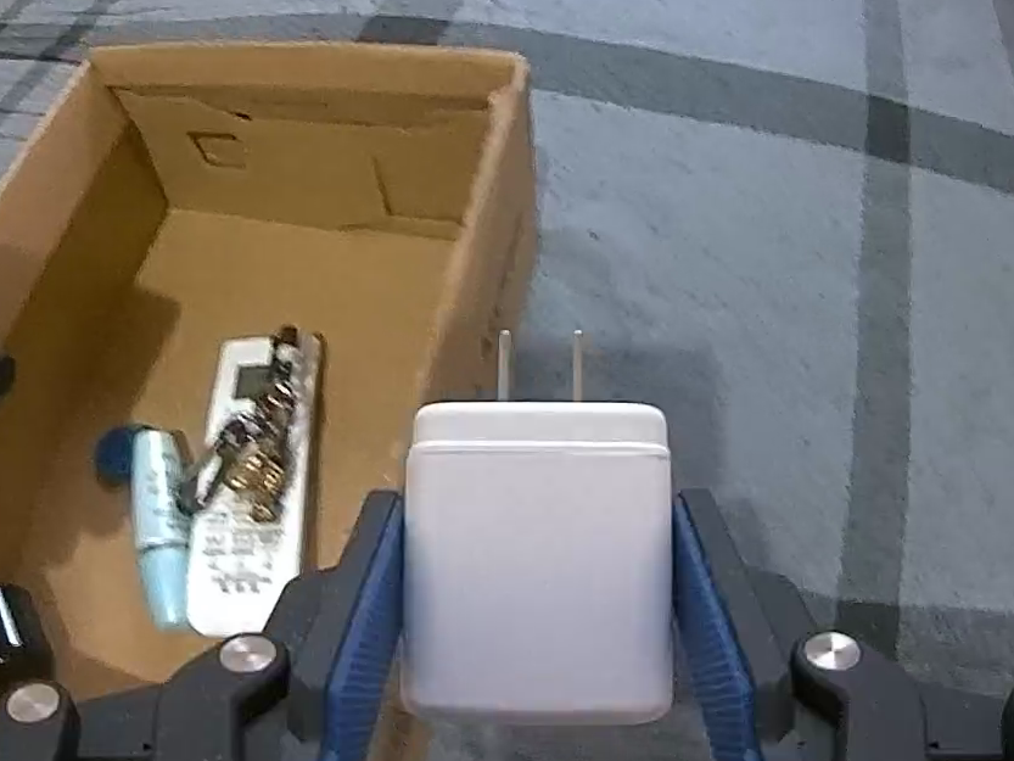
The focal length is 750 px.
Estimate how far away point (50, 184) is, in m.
0.28
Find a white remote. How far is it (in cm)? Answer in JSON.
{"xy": [239, 558], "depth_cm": 26.0}
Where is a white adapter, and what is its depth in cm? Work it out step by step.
Location: (537, 508)
Opposite edges: (405, 527), (671, 527)
Size in pixels = 671 - 405 = 266 px
True size ≈ 3.9 cm
Distance from the camera = focal length × true size / size in pixels = 750 × 3.9 / 266 = 11.0 cm
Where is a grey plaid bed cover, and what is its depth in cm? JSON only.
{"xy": [902, 195], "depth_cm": 37.3}
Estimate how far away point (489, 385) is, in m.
0.28
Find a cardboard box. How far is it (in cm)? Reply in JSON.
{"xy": [199, 195], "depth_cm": 37.1}
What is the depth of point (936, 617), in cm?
25.7
